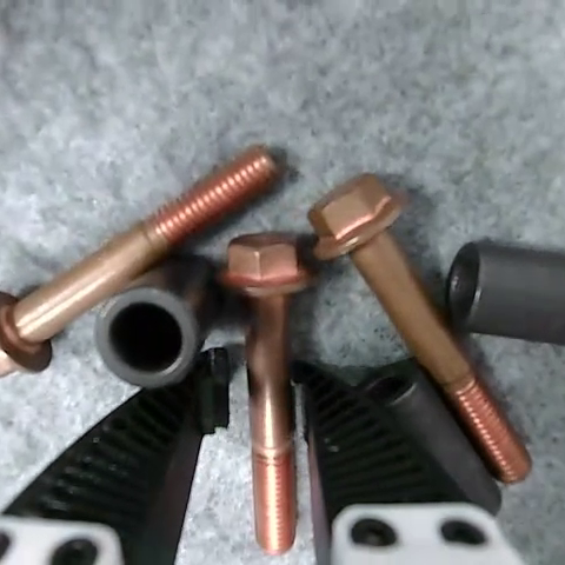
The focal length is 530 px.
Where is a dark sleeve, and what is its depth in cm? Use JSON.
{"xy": [544, 294], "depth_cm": 10.4}
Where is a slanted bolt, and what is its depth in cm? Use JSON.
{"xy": [119, 265], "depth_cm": 11.3}
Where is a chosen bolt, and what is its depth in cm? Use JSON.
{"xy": [270, 413], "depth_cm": 11.7}
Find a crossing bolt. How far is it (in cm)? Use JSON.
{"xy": [419, 334], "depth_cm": 11.2}
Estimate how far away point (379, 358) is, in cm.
12.1
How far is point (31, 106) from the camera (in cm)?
11.4
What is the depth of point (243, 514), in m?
0.134
